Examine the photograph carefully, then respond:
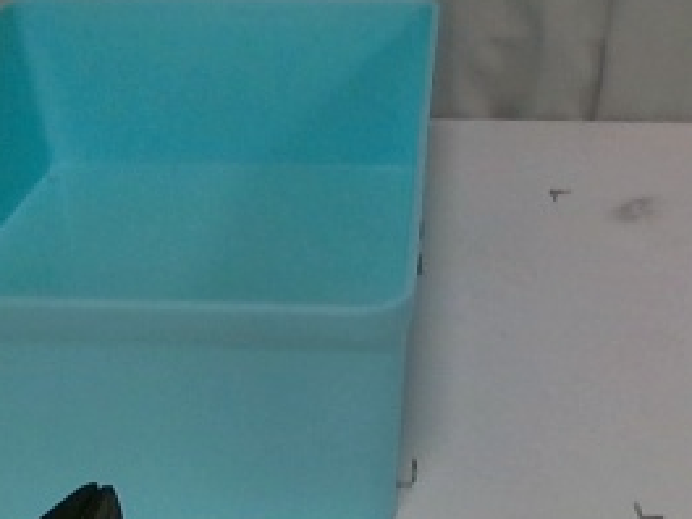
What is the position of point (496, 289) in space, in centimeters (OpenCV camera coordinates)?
(8.0, 1.6, 54.7)

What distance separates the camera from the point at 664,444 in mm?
429

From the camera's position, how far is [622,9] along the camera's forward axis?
2.052 ft

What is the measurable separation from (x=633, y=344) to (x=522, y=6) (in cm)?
24.0

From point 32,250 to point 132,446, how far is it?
0.25m

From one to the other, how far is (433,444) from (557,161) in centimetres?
30.5

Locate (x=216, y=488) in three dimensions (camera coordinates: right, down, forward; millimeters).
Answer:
(-45, 80, 370)

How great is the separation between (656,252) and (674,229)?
33mm

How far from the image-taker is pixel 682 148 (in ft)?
2.27

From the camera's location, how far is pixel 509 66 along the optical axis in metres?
0.65

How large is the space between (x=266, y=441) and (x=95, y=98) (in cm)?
36.1

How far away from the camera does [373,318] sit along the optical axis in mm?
315

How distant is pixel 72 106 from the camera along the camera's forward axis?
65.7 cm

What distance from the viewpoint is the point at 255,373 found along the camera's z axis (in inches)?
13.15

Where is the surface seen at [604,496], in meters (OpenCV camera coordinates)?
(0.101, 0.093, 0.402)

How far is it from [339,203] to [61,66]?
0.616 feet

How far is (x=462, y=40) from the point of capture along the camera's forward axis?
25.30 inches

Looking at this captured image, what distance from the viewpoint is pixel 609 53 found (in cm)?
63.9
